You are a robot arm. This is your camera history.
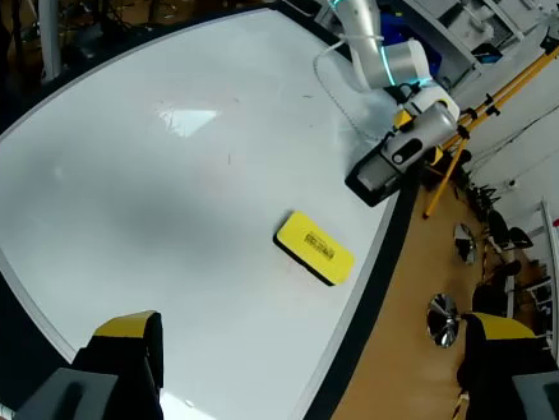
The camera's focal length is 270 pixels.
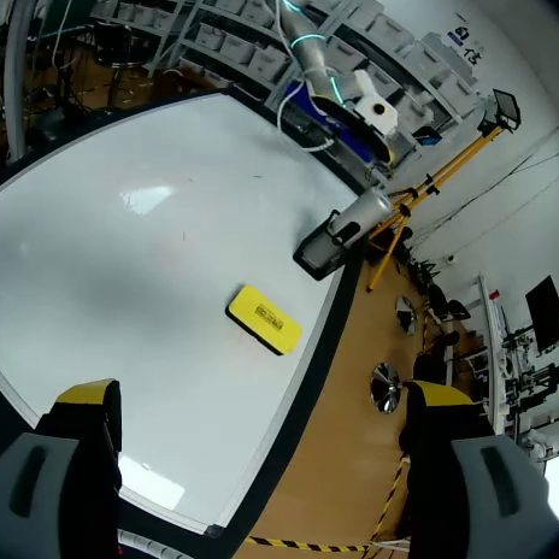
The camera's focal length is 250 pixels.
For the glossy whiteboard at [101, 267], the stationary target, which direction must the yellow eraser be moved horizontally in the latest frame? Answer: Left.
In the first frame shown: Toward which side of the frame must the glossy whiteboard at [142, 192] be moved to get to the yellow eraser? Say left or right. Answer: Right.
